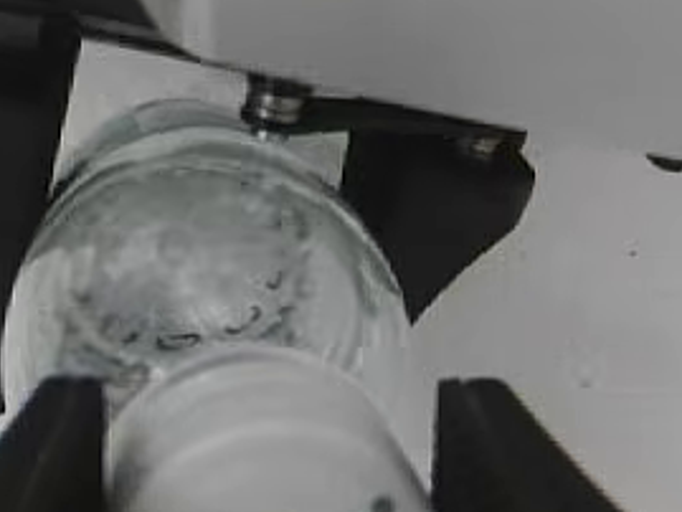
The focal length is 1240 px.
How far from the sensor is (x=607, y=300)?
305 mm

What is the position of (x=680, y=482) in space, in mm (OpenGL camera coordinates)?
(85, -56, -317)

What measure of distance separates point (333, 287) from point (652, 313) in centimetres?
15.2

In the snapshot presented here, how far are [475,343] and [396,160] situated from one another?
9.7cm

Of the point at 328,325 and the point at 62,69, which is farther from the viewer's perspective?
the point at 62,69

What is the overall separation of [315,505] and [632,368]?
0.209 meters

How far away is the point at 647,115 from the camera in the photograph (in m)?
0.145

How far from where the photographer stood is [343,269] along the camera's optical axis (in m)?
0.178

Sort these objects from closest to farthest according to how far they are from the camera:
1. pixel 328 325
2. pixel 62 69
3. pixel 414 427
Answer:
pixel 328 325 → pixel 62 69 → pixel 414 427

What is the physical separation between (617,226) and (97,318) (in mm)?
165

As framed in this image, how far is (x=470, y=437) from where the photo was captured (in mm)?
105

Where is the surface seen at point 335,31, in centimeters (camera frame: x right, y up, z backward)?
(-0.1, 2.4, -13.3)

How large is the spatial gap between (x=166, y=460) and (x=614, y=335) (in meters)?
0.211

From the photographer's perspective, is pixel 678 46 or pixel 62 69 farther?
pixel 62 69

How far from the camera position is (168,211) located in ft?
0.576

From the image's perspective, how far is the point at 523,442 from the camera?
104mm

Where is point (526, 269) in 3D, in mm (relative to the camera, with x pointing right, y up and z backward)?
(44, -3, -301)

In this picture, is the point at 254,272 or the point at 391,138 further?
the point at 391,138

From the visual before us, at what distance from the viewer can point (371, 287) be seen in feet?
0.586

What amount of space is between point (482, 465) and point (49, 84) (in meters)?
0.119

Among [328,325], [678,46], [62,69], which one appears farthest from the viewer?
[62,69]

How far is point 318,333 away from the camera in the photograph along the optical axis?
173mm

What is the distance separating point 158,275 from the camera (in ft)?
0.566
